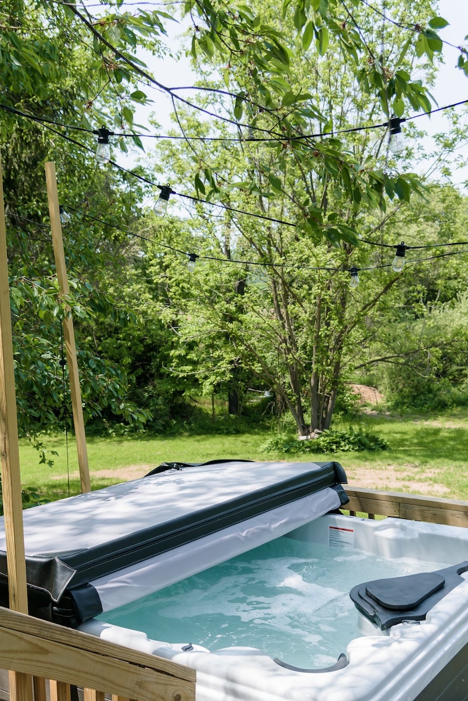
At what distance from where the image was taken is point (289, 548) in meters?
3.45

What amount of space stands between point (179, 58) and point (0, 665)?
9402mm

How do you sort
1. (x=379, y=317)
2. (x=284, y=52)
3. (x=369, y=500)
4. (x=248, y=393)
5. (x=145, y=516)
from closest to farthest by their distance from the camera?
(x=284, y=52) < (x=145, y=516) < (x=369, y=500) < (x=379, y=317) < (x=248, y=393)

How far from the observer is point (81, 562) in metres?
2.13

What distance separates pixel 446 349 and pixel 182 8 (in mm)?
9527

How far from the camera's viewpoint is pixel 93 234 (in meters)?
5.63

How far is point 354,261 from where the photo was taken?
9796 millimetres

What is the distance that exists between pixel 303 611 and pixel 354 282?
5230 millimetres

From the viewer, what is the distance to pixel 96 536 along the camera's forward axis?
7.77 feet

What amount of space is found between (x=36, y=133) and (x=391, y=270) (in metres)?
5.53

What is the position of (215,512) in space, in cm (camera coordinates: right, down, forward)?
(-7, 64, 270)

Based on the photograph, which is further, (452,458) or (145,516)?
(452,458)

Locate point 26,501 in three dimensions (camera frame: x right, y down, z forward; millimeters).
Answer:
(-1301, 947, 4284)

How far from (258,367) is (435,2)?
5.39m

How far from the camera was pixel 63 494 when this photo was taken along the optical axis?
8.16 m

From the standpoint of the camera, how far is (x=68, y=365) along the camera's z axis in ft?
10.8

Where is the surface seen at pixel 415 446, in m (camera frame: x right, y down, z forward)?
(2.68, 1.43, 10.16)

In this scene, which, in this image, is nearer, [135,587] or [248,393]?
[135,587]

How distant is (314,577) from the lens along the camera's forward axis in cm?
311

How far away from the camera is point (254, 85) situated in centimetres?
252

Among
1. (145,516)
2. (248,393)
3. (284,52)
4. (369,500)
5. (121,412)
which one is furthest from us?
(248,393)

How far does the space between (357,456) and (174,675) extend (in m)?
8.47
